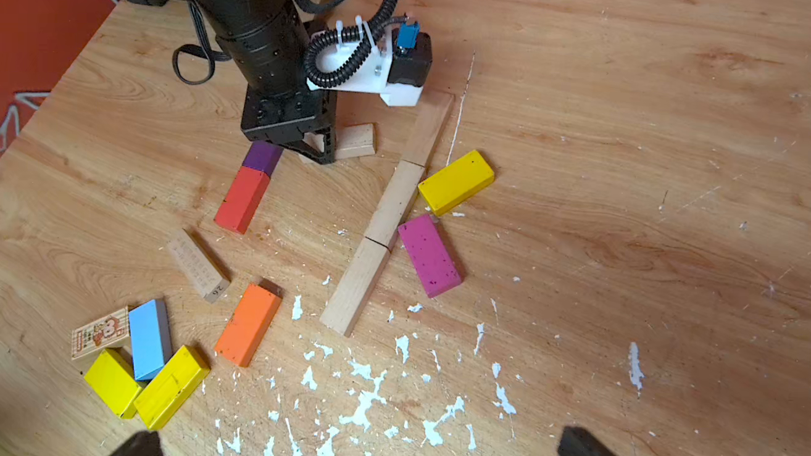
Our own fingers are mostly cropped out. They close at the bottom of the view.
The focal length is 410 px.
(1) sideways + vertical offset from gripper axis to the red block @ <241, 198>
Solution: Left by 0.121 metres; down by 0.080 metres.
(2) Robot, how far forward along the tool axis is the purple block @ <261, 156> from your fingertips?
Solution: 0.340 metres.
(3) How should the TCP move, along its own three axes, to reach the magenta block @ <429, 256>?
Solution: Right by 0.053 metres; down by 0.089 metres; forward by 0.225 metres.
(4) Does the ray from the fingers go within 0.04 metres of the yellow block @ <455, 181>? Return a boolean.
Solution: False
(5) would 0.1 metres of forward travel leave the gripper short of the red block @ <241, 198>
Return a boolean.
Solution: True
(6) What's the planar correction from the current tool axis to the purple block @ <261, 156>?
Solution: Left by 0.105 metres; down by 0.050 metres.
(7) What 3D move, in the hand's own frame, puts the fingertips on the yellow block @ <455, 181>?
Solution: Right by 0.078 metres; down by 0.047 metres; forward by 0.270 metres.
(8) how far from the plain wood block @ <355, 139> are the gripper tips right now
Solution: 0.336 metres.
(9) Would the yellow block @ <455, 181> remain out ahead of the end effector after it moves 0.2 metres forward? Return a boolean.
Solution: True
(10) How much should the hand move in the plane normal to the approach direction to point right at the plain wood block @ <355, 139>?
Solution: Left by 0.009 metres; down by 0.032 metres.
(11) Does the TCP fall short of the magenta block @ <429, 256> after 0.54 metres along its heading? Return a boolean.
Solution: False
